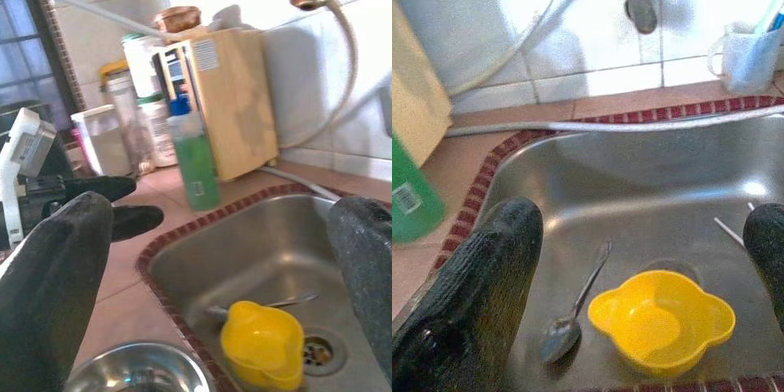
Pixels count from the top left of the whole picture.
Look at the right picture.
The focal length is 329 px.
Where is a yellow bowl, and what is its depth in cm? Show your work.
Location: (661, 322)
Opposite edges: (625, 281), (703, 356)
Apparent size = √((703 - 625)² + (356 - 281)²) = 108 px
True size ≈ 10.9 cm
Depth = focal length · true size / apparent size = 329 · 10.9 / 108 = 33.2 cm
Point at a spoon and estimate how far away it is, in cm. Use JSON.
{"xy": [572, 315], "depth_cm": 40.5}
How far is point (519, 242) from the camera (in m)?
0.082
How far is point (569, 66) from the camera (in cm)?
46.6
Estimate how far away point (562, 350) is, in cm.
36.2
